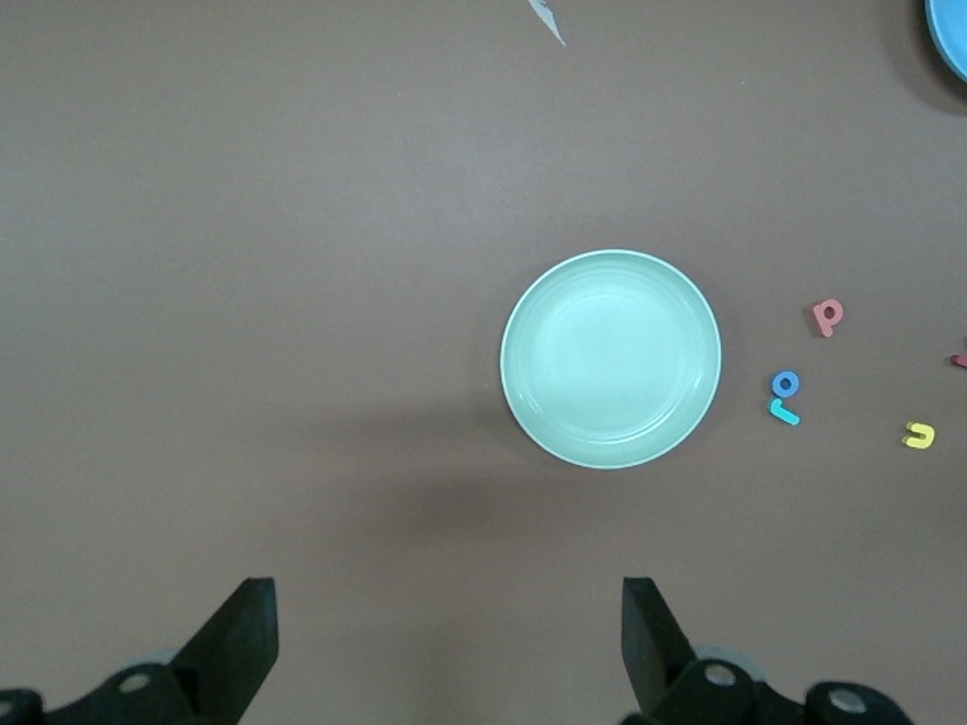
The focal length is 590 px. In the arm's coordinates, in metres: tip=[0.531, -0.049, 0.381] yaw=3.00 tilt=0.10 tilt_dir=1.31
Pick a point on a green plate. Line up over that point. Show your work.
Green plate: pixel (609, 358)
Where the gripper would land: (482, 360)
Error right in the picture ≈ 0.118 m
Error up in the picture ≈ 0.000 m
Picture right, in the arm's axes = (cos(yaw), sin(yaw)) = (cos(3.00), sin(3.00)) = (-0.990, 0.141)
Picture up, in the arm's axes = (-sin(yaw), cos(yaw)) = (-0.141, -0.990)
Move = error right · picture right + error up · picture up = 0.118 · (-0.990, 0.141) + 0.000 · (-0.141, -0.990) = (-0.117, 0.017) m
Goal = tip + move = (0.531, -0.049) + (-0.117, 0.017) = (0.414, -0.032) m
Distance to move = √((-0.117)² + 0.017²) = 0.118 m
Lined up to begin with (within 0.02 m)? 0.118 ≥ 0.02, so no
